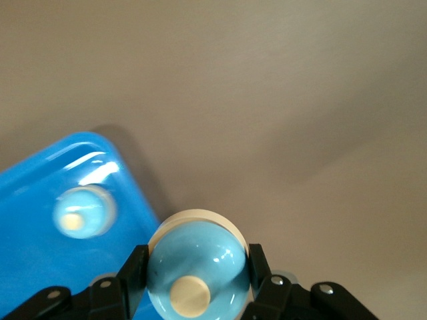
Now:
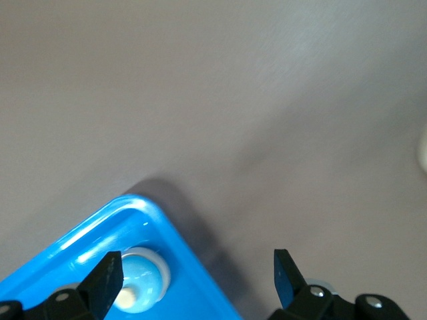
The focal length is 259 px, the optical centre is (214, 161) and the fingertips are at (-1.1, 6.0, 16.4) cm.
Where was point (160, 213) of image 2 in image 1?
[114, 149]
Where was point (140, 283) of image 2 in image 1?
[86, 213]
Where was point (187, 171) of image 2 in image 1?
[143, 129]
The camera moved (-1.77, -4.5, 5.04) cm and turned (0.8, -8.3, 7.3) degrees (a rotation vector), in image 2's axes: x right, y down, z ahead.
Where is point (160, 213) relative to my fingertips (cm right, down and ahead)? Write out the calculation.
Match in image 1: (114, 149)
Lens distortion: small
With the camera's turn undone = (114, 149) rotated by (-0.8, 8.3, -7.3) degrees = (155, 163)
Shift in y = 163 − 213 = -50 px
Pixels from centre = 163 − 161 = 2 px
Depth = (focal length × move down − pixels from centre × move ahead) / shift = (259 × (-4.5) − 2 × 5.04) / (-50) = (-1165.5 − 10.08) / (-50) = -1175.58 / (-50) = 23.5 cm
Right of the camera = (x − centre x) × depth / focal length = (160 − 214) × 23.5 / 259 = -4.9 cm
Down from the camera = (y − centre y) × depth / focal length = (213 − 161) × 23.5 / 259 = 4.7 cm
From the fingertips = (right, down, depth) − fingertips = (-4.9, 4.7, 23.5) − (-1.1, 6.0, 16.4) = (-3.8, -1.3, 7.1) cm
Between the fingers? no
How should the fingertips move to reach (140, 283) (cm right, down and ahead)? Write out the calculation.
Match in image 1: (86, 213)
Lens distortion: small
With the camera's turn undone = (86, 213) rotated by (-0.8, 8.3, -7.3) degrees = (137, 226)
Shift in y = 226 − 283 = -57 px
Pixels from centre = 226 − 161 = 65 px
Depth = (focal length × move down − pixels from centre × move ahead) / shift = (259 × (-4.5) − 65 × 5.04) / (-57) = (-1165.5 − 327.6) / (-57) = -1493.1 / (-57) = 26.2 cm
Right of the camera ≈ -7.6 cm
Down from the camera ≈ 12.6 cm
From the fingertips = (right, down, depth) − fingertips = (-7.6, 12.6, 26.2) − (-1.1, 6.0, 16.4) = (-6.5, 6.6, 9.8) cm
Between the fingers? no
